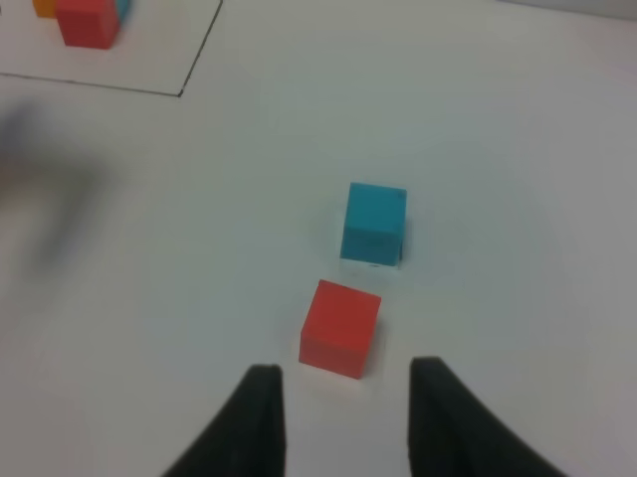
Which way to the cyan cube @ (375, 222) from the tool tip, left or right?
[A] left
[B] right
[B] right
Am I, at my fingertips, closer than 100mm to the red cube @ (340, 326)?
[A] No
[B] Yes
[A] No
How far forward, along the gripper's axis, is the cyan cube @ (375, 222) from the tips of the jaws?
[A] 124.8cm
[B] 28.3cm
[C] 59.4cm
[B] 28.3cm
